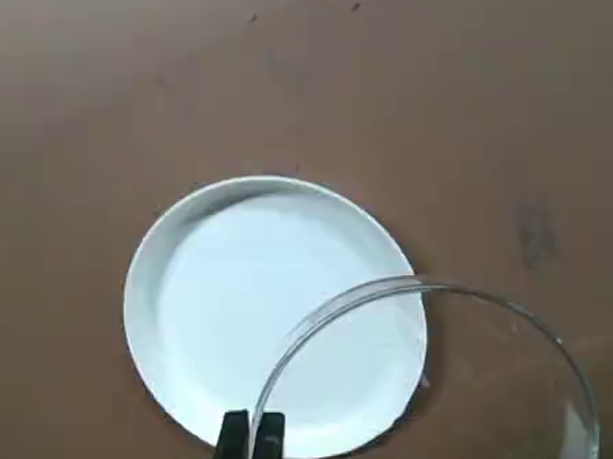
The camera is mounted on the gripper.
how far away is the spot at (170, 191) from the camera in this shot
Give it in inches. 12.8 in
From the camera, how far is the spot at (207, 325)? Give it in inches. 13.3 in
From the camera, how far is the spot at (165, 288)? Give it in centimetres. 33.7 cm
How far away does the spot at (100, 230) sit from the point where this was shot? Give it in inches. 13.3 in
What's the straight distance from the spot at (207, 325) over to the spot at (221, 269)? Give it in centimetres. 4.0 cm
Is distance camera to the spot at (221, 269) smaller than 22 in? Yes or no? yes
